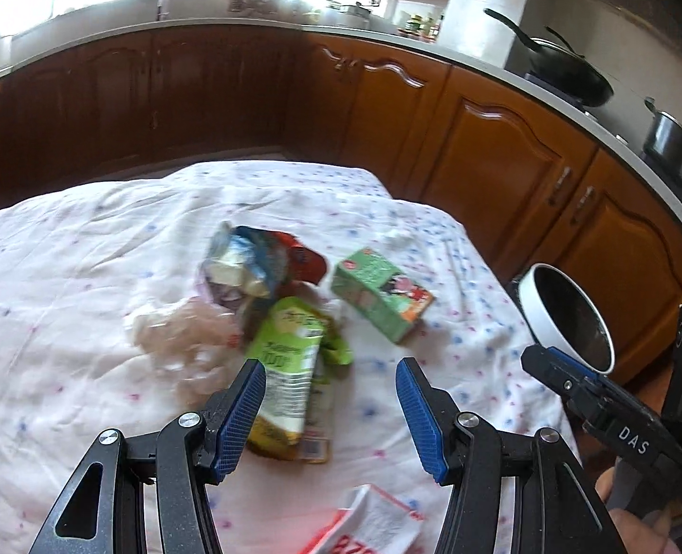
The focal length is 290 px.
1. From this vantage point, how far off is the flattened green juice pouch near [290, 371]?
0.180 metres
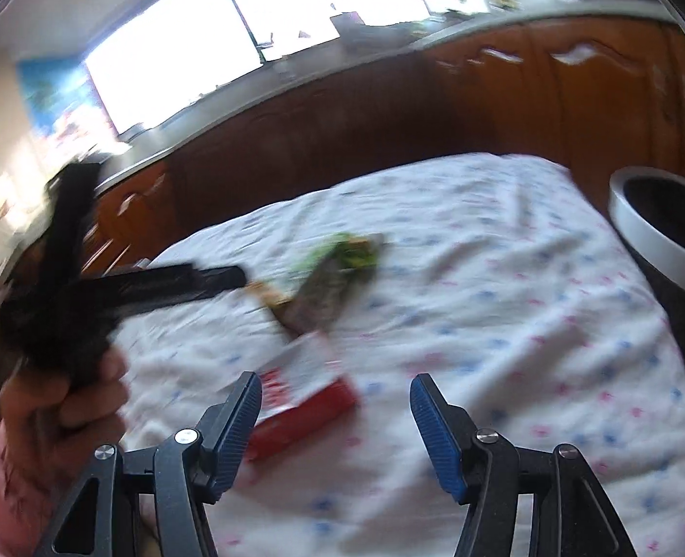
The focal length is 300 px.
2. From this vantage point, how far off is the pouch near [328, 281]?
0.257 metres
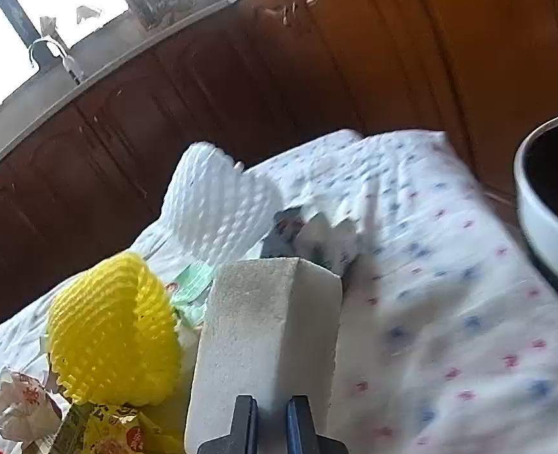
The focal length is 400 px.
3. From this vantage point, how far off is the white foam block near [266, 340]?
0.127 metres
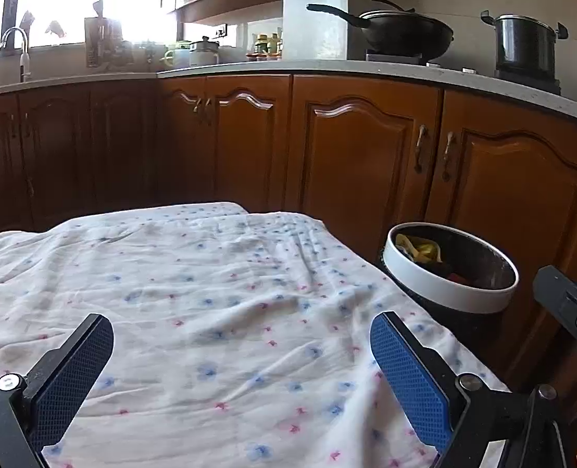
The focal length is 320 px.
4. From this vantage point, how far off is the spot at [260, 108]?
1.003 metres
